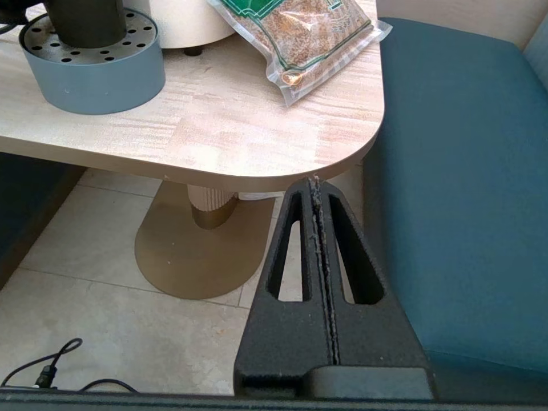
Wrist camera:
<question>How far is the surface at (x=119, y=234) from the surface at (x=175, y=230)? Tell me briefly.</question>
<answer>Around 160 mm.</answer>
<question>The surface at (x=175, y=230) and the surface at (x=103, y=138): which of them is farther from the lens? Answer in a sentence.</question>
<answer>That's the surface at (x=175, y=230).</answer>
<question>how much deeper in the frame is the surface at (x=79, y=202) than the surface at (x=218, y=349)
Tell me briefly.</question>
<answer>Just about 245 mm.</answer>
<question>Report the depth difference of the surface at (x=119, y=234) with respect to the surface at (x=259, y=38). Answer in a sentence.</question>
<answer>The gap is 687 mm.</answer>
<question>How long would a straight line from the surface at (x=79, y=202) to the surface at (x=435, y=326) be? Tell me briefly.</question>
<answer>Around 1029 mm, point to point.</answer>
